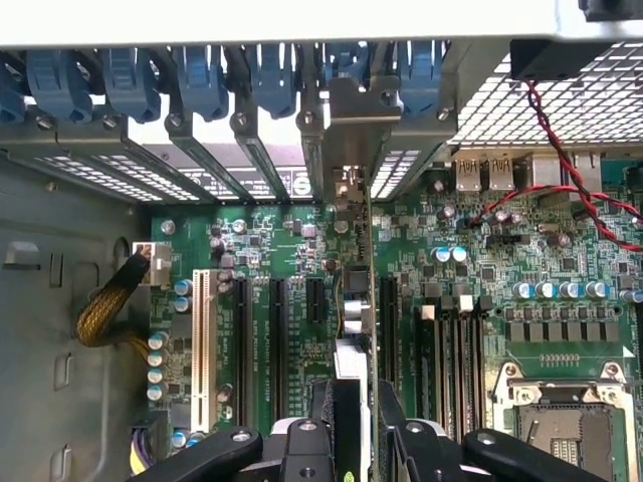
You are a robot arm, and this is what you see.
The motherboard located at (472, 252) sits 22.4cm from the camera.
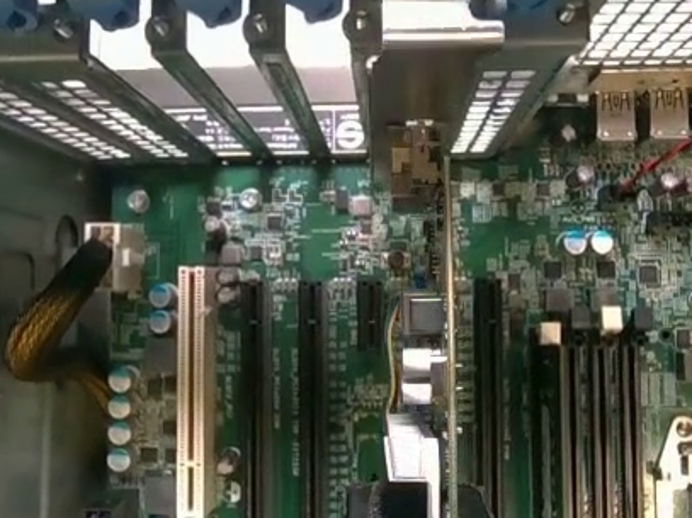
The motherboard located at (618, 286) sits 23.3cm from the camera.
